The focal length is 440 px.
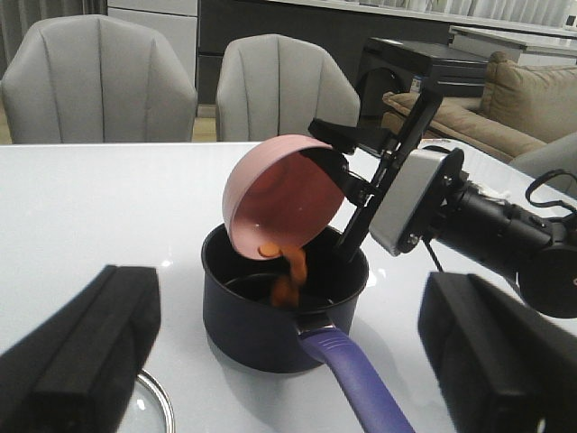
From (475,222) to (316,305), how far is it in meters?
0.226

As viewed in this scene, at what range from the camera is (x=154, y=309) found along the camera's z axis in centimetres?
10.6

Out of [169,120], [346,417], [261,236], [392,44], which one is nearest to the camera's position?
[346,417]

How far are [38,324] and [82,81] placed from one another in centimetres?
95.2

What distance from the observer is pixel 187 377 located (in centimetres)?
40.5

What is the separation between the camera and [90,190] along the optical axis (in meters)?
0.691

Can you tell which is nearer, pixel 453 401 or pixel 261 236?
pixel 453 401

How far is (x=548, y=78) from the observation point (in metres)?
1.823

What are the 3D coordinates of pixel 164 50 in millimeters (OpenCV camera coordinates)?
(-355, -417, 1268)

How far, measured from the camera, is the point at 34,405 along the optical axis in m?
0.068

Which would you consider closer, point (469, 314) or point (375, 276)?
point (469, 314)

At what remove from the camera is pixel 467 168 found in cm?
99.8

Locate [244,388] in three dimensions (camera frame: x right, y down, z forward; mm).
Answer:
(-40, 173, 401)

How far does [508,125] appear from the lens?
1820mm

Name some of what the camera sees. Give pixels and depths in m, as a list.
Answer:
- pot (271,316): 0.378 m

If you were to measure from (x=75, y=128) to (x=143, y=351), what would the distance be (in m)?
1.291

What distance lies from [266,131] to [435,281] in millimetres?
1359

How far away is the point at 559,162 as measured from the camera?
995 mm
